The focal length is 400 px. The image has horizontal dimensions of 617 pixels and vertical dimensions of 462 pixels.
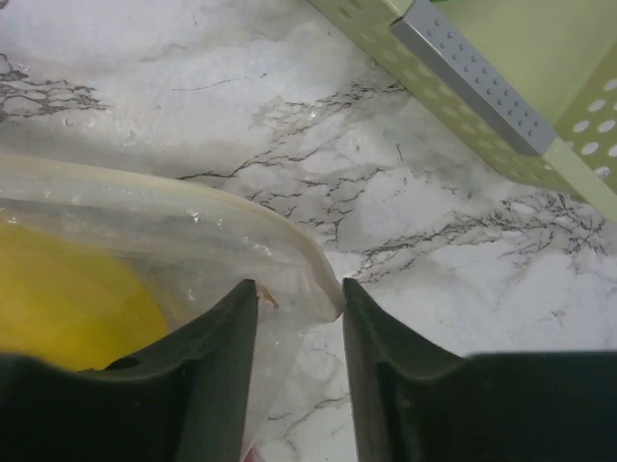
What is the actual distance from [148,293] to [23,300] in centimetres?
6.2

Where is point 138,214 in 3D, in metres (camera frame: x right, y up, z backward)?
(-0.087, 0.008, -0.203)

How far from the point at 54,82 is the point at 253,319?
15.3cm

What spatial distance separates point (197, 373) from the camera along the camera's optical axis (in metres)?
0.074

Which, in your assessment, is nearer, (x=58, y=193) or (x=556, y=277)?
(x=58, y=193)

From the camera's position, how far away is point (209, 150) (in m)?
0.211

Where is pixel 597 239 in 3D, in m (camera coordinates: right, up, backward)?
(0.210, -0.006, -0.280)

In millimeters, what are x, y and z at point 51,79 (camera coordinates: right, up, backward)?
(-122, 72, -188)

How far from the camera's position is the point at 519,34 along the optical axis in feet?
0.751

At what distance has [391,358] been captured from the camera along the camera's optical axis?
0.075m

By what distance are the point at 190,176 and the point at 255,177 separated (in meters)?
0.035

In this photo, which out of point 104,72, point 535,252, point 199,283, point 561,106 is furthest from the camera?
point 535,252

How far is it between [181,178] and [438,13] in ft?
0.472

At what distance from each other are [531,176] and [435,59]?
112 mm

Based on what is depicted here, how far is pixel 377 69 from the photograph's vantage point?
8.66 inches

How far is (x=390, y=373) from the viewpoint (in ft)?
0.205

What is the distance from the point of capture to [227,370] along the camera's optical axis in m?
0.097

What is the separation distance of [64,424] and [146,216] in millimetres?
175

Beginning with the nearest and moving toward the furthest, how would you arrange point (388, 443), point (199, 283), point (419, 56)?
point (388, 443) < point (419, 56) < point (199, 283)

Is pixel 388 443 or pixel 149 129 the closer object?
pixel 388 443

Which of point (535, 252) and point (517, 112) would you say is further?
point (535, 252)

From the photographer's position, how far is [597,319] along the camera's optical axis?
0.975 feet

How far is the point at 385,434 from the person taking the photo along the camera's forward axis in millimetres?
61
